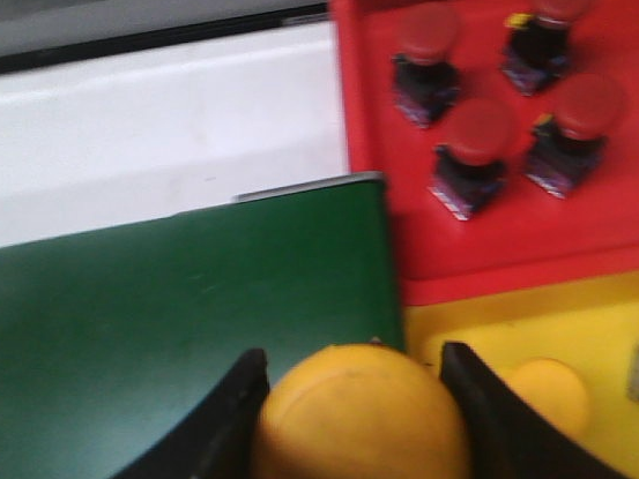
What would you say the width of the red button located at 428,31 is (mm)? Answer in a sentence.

It's about 33 mm across.

